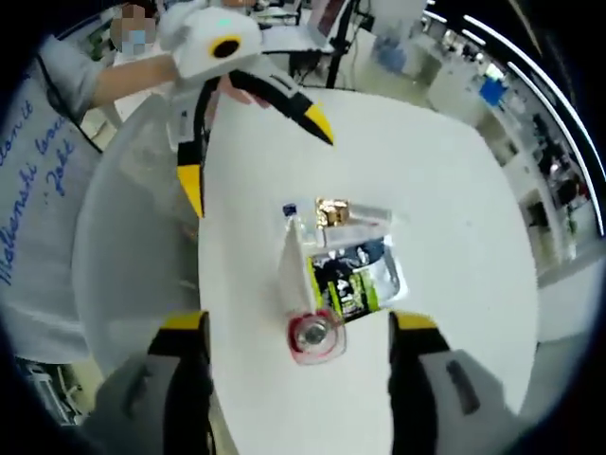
I'm trying to tell which is farther from the camera, pixel (420,176) or pixel (379,217).
A) pixel (420,176) B) pixel (379,217)
Answer: A
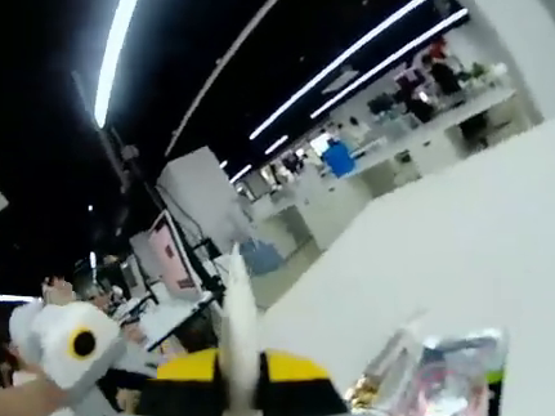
I'm trying to tell which is farther from the camera, pixel (349,191) or pixel (262,254).
A) pixel (349,191) B) pixel (262,254)
Answer: B
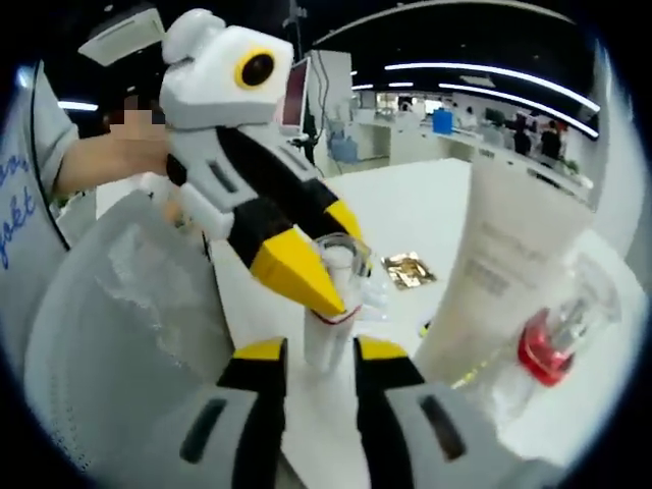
I'm trying to tell which is farther from the camera, pixel (216,292) or pixel (350,134).
A) pixel (350,134) B) pixel (216,292)
Answer: A
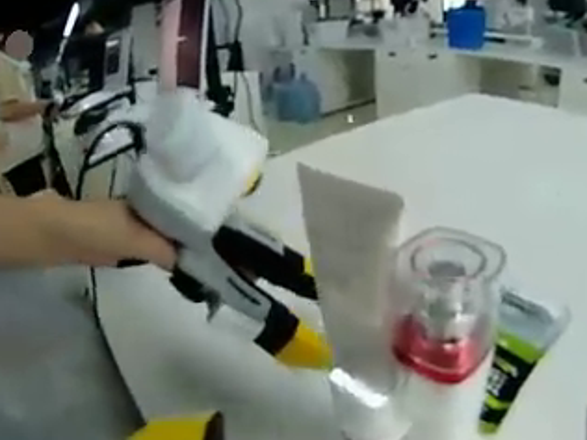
I'm trying to tell which is farther from the camera, pixel (326,119) or pixel (344,229).
A) pixel (344,229) B) pixel (326,119)
Answer: B
